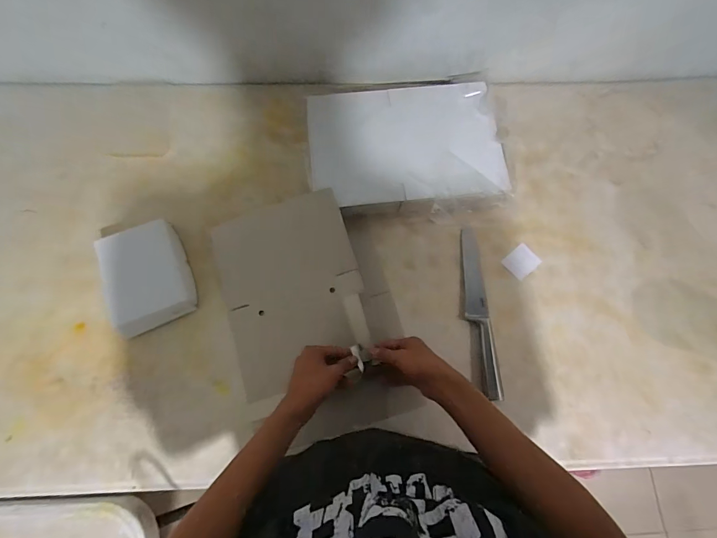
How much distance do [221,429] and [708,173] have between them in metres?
1.01

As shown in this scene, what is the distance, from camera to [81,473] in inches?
22.28

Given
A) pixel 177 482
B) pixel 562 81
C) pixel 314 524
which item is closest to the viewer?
pixel 314 524

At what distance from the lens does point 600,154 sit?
0.74m

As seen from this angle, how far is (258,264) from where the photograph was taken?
0.67 meters

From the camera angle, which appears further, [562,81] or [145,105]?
[562,81]

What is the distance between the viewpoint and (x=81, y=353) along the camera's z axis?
2.027 feet

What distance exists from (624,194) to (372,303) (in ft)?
1.72

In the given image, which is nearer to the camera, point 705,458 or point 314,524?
point 314,524

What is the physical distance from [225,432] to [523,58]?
0.87 m

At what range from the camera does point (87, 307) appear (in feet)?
2.10

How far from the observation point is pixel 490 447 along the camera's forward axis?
0.46 meters

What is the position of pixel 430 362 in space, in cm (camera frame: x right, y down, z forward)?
(10.5, 13.6, 54.6)

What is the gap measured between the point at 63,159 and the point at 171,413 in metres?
0.50

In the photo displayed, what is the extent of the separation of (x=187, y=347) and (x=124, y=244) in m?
0.20

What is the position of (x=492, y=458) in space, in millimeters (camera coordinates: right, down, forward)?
(160, 225, 446)

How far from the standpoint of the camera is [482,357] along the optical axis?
63.2 centimetres

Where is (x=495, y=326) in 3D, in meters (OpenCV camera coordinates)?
(0.237, 0.100, 0.649)

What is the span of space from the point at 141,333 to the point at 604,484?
153.6cm

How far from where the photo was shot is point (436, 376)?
53.4 centimetres

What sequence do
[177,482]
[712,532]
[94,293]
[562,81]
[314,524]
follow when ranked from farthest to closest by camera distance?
[712,532]
[562,81]
[94,293]
[177,482]
[314,524]

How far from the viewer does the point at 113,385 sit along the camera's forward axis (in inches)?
23.33

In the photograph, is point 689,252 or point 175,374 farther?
point 689,252
